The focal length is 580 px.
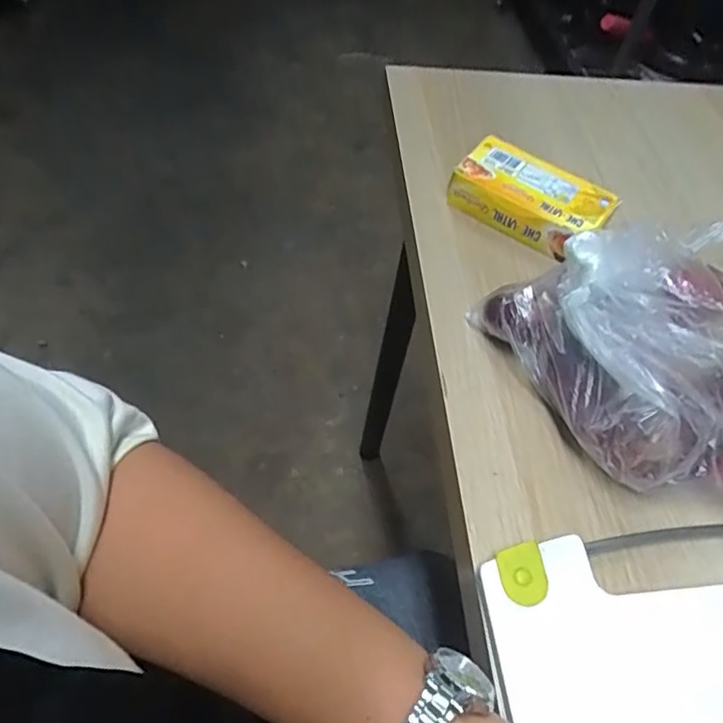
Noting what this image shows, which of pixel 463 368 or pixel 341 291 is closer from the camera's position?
pixel 463 368

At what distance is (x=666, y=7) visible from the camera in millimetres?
1351

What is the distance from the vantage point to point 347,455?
1.13 meters

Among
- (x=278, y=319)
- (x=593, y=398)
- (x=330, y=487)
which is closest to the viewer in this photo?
(x=593, y=398)

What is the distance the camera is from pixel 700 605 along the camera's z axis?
11.55 inches

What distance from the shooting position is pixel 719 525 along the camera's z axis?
0.33 m

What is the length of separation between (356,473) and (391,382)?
0.23 meters

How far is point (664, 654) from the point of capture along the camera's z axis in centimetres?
28.0

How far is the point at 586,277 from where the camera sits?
13.05 inches

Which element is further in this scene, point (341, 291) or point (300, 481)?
point (341, 291)

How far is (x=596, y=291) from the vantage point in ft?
1.08

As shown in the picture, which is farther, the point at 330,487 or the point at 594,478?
the point at 330,487

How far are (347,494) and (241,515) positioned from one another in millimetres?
843

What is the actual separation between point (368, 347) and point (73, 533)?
3.394 ft

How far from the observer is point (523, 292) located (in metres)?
0.36

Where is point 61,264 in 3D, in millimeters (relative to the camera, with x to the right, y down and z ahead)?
(-685, -221, 1326)

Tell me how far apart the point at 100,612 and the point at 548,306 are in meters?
0.29

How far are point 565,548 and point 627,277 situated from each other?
0.15 metres

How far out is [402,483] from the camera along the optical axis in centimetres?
109.3

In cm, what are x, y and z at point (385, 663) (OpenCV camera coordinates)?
(0.9, 12.1, 23.3)

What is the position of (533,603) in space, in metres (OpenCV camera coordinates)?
(0.085, 0.119, 0.286)

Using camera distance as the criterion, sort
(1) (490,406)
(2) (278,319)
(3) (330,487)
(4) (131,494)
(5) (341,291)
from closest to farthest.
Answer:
1. (4) (131,494)
2. (1) (490,406)
3. (3) (330,487)
4. (2) (278,319)
5. (5) (341,291)
